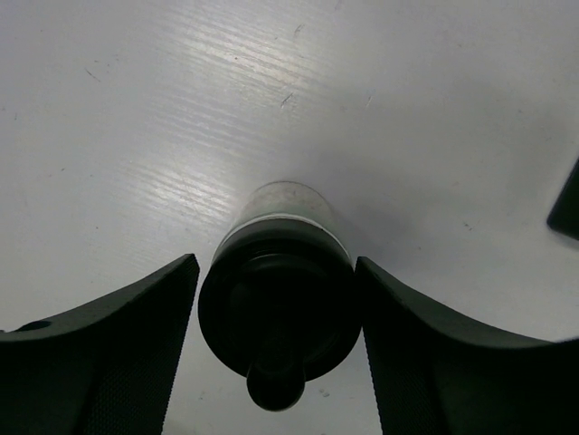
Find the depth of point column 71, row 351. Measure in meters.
Approximately 0.067 meters
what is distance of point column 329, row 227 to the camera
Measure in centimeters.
Approximately 15.8 centimeters
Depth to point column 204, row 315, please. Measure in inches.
Approximately 5.2 inches
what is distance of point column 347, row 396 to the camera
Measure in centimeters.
Approximately 26.7 centimeters
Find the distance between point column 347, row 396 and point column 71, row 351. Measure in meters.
Approximately 0.243 meters
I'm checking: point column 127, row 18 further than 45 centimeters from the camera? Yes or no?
No
